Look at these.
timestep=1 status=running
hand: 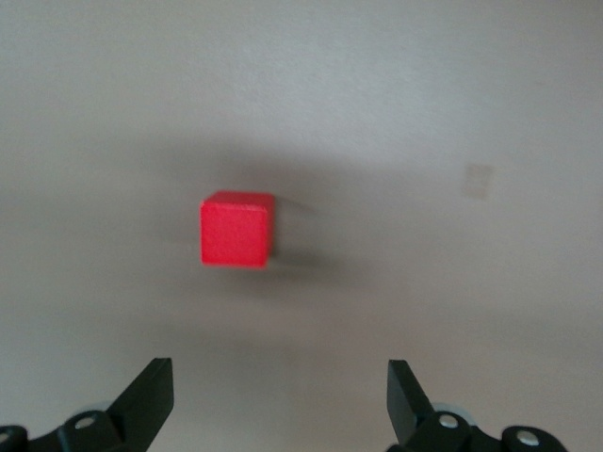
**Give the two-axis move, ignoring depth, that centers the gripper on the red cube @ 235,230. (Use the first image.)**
4.0 centimetres to the left, then 5.2 centimetres up

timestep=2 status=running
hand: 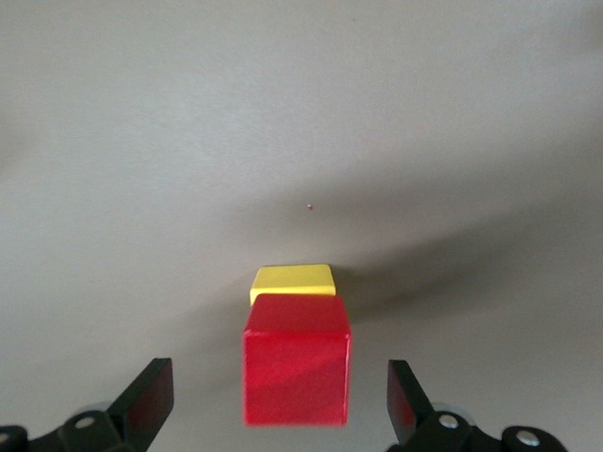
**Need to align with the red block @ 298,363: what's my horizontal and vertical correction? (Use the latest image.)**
0.7 centimetres to the right, then 0.2 centimetres up

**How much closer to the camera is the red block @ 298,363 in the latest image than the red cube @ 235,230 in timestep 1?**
10.3 centimetres

